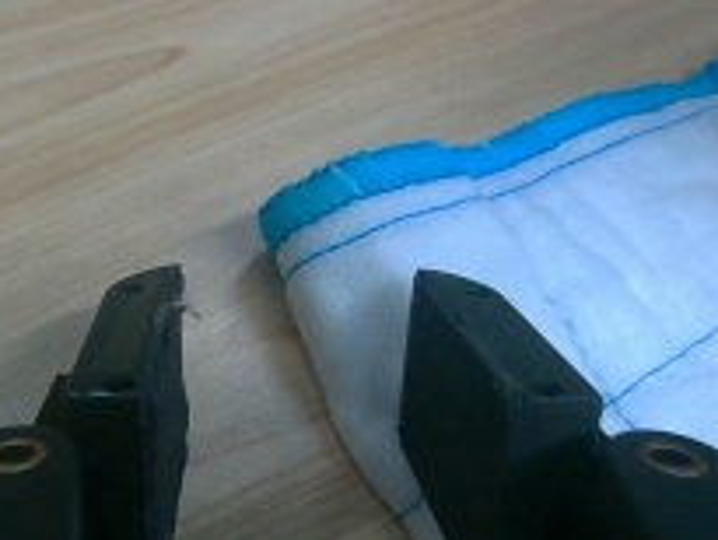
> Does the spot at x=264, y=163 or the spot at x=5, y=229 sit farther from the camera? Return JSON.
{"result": "spot at x=264, y=163"}
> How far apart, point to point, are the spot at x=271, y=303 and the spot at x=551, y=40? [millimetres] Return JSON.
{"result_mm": 97}
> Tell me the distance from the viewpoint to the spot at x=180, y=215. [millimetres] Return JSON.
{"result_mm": 126}
